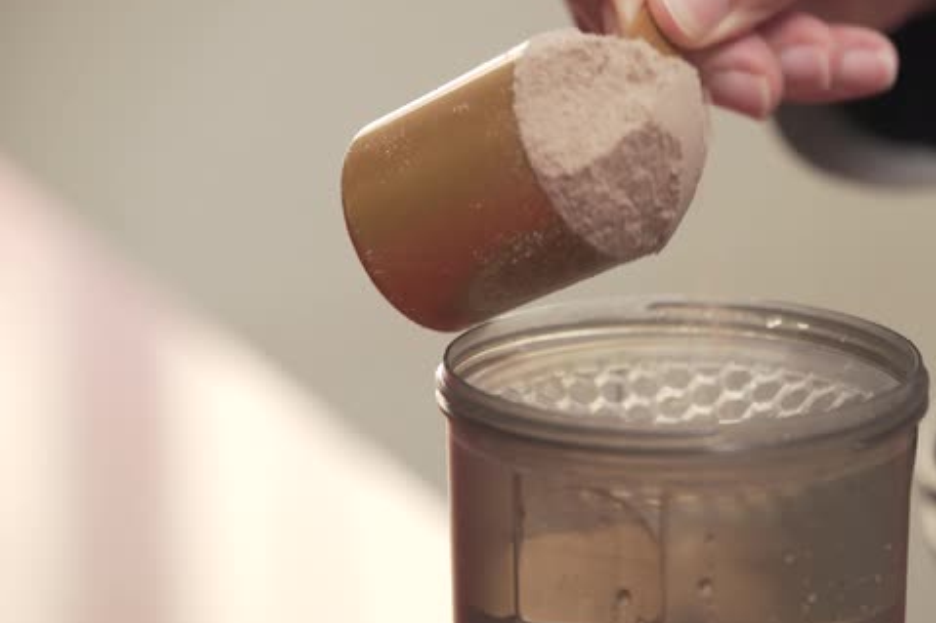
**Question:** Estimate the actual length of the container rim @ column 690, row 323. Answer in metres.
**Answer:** 0.090

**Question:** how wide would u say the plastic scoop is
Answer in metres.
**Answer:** 0.055

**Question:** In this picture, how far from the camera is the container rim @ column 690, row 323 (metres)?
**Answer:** 0.485

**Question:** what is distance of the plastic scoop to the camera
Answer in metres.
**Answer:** 0.464

